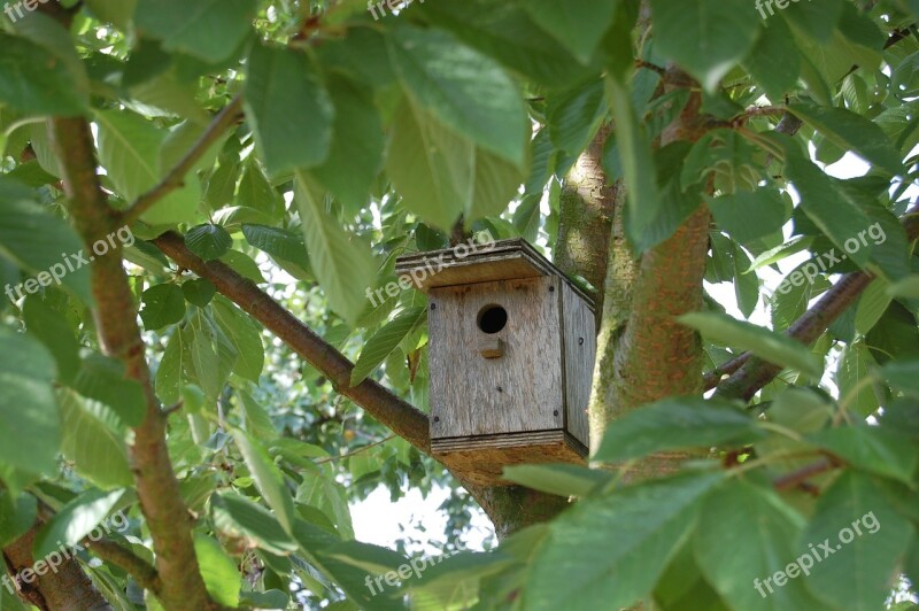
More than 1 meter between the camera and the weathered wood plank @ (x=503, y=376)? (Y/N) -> Y.
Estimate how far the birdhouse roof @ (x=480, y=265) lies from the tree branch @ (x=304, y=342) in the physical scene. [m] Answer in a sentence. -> I get 0.22 meters.
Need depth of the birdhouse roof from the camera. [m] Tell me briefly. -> Around 2.02 meters.
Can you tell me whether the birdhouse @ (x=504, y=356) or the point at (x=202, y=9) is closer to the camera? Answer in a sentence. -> I'd say the point at (x=202, y=9).
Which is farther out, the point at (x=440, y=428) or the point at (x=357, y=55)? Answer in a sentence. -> The more distant is the point at (x=440, y=428).
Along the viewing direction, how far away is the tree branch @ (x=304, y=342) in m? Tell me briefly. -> 2.00 meters, roughly.
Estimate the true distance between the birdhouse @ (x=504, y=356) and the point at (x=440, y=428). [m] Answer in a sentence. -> That's roughly 0.12 meters.
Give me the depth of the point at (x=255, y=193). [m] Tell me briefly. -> Somewhere near 2.11 meters.
